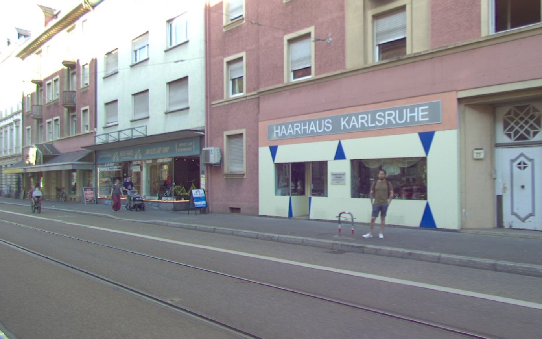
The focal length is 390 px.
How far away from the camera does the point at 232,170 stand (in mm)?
17620

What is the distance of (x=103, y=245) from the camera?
10.2m

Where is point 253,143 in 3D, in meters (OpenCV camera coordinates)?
(-0.67, -1.02, 16.34)

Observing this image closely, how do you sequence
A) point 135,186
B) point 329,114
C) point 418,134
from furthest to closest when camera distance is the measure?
1. point 135,186
2. point 329,114
3. point 418,134

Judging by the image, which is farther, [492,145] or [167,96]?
[167,96]

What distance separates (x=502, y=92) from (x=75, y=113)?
99.0ft

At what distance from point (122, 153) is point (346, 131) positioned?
1681 centimetres

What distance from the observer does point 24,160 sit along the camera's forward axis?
4053 cm

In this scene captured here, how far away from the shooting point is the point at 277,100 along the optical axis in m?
15.2

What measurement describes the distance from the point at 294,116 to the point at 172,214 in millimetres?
9047

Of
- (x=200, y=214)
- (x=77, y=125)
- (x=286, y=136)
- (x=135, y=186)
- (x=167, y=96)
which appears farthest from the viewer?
(x=77, y=125)

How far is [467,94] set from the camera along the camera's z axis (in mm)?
9975

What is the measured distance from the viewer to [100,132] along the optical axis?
27.5m

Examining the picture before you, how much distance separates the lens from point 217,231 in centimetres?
1292

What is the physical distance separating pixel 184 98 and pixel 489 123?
574 inches

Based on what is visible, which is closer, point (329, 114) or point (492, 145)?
point (492, 145)

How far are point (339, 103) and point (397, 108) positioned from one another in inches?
84.7

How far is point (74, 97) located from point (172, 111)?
14.4 meters

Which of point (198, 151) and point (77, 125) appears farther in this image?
point (77, 125)

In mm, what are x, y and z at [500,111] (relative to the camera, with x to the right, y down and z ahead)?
(6185, -1531, 10114)

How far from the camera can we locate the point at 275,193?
15.2 m

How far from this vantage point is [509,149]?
995 centimetres

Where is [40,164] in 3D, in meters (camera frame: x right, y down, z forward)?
(-17.53, -0.38, 31.78)
